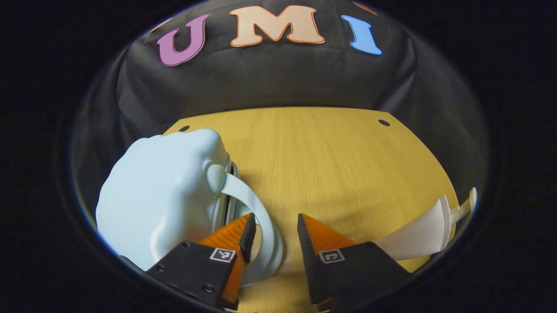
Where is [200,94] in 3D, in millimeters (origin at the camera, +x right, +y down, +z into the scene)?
(-341, -321, 484)

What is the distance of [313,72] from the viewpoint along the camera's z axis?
1.411 feet

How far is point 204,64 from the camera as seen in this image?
0.365 meters

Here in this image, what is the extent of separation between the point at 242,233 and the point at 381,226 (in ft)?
0.789

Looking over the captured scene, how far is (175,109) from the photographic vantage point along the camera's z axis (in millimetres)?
521

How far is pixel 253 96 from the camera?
519 millimetres

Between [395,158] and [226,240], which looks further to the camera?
[395,158]

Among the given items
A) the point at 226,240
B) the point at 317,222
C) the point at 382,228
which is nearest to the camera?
the point at 226,240

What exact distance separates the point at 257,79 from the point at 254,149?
33.7 cm

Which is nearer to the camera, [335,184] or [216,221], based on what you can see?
[216,221]

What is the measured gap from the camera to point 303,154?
1.088 ft

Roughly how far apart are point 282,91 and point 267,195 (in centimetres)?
46.1

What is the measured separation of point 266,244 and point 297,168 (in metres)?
0.201

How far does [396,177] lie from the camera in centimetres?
24.3

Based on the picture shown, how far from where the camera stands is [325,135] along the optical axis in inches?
15.15

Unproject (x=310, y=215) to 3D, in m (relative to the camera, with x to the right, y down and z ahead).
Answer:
(0.056, 0.111, 0.216)

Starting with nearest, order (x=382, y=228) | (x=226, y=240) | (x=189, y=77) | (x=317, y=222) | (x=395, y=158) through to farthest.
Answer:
(x=226, y=240) < (x=317, y=222) < (x=382, y=228) < (x=395, y=158) < (x=189, y=77)

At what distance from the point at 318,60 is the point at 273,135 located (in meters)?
0.386

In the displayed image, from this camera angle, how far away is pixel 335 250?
0.066 metres

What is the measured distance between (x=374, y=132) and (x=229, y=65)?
597 mm

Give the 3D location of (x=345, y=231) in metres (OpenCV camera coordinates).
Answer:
(0.112, 0.137, 0.183)

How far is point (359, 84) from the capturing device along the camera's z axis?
0.449 m

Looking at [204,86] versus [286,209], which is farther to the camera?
[204,86]
